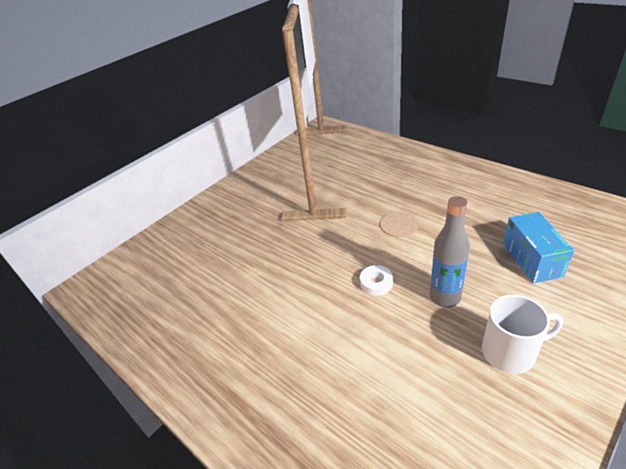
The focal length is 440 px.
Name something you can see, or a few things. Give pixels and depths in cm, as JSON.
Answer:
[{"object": "mug", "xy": [518, 322], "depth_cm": 75.5}, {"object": "box", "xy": [537, 247], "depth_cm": 82.7}, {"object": "bottle", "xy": [450, 256], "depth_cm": 75.1}]

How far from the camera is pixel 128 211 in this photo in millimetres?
1081

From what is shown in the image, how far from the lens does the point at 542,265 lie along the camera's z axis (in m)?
0.827

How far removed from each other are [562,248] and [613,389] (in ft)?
0.836

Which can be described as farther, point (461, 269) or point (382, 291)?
point (382, 291)

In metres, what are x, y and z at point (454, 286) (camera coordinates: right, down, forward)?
(0.257, 0.096, 0.799)

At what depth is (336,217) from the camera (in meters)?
1.072

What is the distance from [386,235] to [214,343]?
448mm

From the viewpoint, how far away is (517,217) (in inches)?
35.29

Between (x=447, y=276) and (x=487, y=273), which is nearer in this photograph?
(x=447, y=276)

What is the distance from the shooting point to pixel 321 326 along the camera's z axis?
83.8 cm

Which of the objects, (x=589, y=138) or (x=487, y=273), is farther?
(x=589, y=138)

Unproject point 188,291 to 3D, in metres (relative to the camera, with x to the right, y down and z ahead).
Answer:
(-0.270, 0.123, 0.947)

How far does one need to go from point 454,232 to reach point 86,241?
32.29 inches

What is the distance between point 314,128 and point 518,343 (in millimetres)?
956

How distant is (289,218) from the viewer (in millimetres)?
1083

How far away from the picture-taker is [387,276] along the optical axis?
2.920 ft

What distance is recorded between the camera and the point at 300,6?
0.917 metres
